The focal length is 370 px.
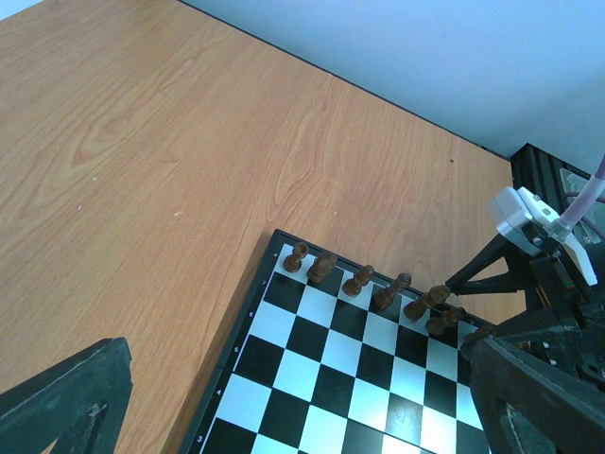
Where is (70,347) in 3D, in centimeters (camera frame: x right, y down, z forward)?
(-16.7, 8.7, 26.8)

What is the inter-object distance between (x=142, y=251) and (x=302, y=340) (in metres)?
0.160

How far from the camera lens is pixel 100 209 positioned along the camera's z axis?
0.335m

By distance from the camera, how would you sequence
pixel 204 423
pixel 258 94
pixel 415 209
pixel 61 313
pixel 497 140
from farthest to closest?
pixel 497 140, pixel 258 94, pixel 415 209, pixel 61 313, pixel 204 423

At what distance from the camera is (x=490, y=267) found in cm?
44.6

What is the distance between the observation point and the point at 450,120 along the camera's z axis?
2.167ft

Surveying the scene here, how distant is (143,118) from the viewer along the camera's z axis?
1.349 feet

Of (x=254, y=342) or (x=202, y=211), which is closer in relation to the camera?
(x=254, y=342)

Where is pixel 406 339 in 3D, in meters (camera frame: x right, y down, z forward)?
(0.099, 0.101, 0.339)

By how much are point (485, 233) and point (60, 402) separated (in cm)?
50.7

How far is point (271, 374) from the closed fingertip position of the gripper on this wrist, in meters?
0.207

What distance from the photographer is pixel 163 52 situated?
485mm

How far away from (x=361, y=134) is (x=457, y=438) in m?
0.377

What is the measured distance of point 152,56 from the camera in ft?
1.556

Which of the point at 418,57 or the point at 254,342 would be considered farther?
the point at 418,57

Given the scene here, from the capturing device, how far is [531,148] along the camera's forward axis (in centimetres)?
64.6

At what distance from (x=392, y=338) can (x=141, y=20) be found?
52.3 cm

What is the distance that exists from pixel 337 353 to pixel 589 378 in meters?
0.180

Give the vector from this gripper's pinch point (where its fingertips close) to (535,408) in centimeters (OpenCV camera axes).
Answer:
(4.5, 0.0, -2.5)

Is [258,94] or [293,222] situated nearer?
[293,222]

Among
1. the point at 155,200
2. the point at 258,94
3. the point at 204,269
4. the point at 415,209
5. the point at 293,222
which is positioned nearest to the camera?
the point at 204,269

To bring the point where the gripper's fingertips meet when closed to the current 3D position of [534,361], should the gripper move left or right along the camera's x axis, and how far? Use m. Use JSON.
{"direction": "right", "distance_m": 0.048}

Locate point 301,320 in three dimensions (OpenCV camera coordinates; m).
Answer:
(0.002, 0.078, 0.318)

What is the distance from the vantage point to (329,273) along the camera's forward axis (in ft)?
1.159

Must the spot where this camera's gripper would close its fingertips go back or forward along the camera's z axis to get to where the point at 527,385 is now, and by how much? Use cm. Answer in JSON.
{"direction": "back", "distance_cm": 2.3}

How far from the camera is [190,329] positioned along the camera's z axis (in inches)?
11.86

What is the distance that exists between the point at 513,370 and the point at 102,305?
11.61 inches
